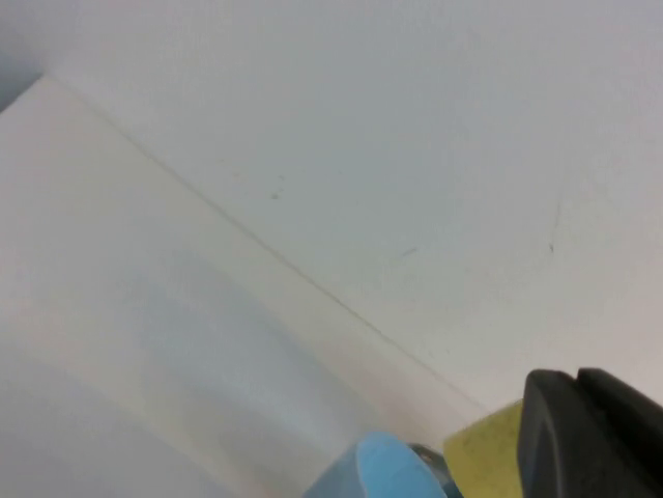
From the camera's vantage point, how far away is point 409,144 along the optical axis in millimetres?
547

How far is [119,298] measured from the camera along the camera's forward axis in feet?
1.314

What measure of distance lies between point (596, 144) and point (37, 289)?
0.457m

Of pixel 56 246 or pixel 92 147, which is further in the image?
pixel 92 147

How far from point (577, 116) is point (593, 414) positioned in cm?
50.0

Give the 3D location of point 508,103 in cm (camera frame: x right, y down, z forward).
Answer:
(15.3, -13.0, 53.3)

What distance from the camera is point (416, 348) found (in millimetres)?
665

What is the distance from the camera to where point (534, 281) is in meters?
0.618

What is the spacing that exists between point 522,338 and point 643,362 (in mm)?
136

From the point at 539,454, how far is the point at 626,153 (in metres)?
0.517

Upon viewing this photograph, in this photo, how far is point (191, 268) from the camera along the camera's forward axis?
0.490m

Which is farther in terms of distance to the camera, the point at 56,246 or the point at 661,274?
the point at 661,274

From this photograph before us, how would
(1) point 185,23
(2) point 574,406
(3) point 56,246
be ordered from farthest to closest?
(1) point 185,23, (3) point 56,246, (2) point 574,406

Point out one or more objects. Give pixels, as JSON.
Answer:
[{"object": "yellow cup", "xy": [486, 457]}]

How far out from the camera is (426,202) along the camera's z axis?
575 mm

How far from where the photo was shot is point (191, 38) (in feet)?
1.613

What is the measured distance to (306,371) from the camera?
0.527 meters

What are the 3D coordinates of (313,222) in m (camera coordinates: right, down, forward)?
(-0.013, -0.033, 0.585)
